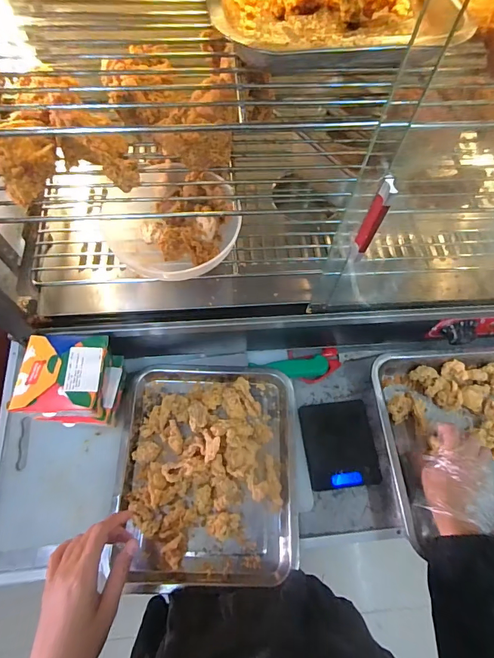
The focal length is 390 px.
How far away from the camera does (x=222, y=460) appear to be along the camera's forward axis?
550 millimetres

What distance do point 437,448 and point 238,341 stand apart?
33.4 centimetres

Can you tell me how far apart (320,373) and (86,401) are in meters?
0.36

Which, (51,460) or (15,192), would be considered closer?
(15,192)

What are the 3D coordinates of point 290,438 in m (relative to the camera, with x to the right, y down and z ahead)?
(0.065, 0.161, 0.573)

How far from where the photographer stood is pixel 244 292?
0.75m

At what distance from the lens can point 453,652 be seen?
16.93 inches

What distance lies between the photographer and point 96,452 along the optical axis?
59.0 cm

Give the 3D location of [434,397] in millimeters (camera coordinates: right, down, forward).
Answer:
(299, 109, 621)

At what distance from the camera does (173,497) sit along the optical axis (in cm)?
53.3

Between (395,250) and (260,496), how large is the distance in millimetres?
426

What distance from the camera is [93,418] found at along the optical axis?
514mm

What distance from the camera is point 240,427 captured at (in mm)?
573

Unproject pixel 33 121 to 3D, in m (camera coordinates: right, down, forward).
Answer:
(-0.225, -0.219, 0.410)

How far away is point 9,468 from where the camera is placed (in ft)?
1.88

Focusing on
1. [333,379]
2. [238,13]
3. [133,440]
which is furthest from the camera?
[333,379]

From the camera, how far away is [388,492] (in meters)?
0.57

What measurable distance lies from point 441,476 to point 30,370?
548 mm

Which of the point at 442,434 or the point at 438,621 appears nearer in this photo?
the point at 438,621

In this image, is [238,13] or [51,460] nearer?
[238,13]

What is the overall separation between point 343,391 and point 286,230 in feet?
0.90

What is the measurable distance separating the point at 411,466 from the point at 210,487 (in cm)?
29.9

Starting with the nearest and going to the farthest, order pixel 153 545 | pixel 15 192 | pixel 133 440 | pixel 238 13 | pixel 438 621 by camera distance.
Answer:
pixel 238 13 < pixel 15 192 < pixel 438 621 < pixel 153 545 < pixel 133 440
